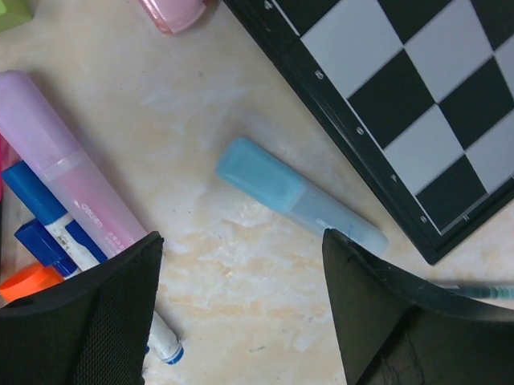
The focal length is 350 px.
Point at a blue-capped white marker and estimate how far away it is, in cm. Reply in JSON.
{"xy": [251, 170], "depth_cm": 17.2}
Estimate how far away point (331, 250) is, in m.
0.132
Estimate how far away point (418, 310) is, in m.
0.068
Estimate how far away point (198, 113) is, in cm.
17.4
